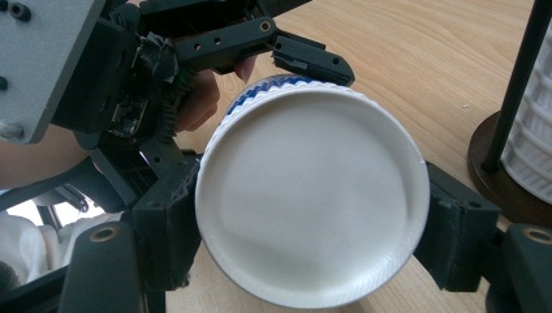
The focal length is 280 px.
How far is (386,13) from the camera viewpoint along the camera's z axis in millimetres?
362

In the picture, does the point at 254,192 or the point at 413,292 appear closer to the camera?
the point at 254,192

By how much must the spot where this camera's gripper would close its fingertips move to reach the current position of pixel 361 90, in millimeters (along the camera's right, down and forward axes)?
(74, -69, 159)

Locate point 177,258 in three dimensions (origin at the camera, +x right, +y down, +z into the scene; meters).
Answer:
(-0.024, 0.025, 0.068)

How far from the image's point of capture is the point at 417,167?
69 millimetres

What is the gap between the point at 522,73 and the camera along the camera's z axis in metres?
0.123

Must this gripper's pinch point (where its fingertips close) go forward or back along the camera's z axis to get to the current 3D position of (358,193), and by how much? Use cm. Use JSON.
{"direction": "back", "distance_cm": 4.1}

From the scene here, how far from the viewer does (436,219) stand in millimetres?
73

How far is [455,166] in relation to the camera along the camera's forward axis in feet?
0.616

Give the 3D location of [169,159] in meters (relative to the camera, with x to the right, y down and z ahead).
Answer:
(-0.052, 0.002, 0.138)

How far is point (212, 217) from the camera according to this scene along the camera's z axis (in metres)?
0.071

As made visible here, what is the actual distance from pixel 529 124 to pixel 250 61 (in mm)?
141

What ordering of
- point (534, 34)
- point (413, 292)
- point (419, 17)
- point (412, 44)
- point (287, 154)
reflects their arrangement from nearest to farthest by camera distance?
1. point (287, 154)
2. point (534, 34)
3. point (413, 292)
4. point (412, 44)
5. point (419, 17)

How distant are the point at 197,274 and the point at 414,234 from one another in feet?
0.536

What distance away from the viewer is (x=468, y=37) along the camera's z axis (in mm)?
277

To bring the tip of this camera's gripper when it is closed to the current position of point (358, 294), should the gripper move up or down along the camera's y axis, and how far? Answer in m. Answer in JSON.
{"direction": "down", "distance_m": 0.028}

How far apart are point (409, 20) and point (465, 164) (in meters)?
0.224

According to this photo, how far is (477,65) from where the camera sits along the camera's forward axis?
0.246 m

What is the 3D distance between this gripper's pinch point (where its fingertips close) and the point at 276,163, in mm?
44

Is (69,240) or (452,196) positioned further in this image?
(69,240)

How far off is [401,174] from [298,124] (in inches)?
1.13

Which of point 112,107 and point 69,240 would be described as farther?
point 69,240

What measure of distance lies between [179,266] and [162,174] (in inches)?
3.06

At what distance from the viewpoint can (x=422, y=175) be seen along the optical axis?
6.9 centimetres

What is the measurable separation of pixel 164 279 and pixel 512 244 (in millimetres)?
77

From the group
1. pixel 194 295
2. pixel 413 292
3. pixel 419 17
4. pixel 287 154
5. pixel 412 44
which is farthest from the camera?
pixel 419 17

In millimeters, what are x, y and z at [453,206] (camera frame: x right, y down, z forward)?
(43, 12, 67)
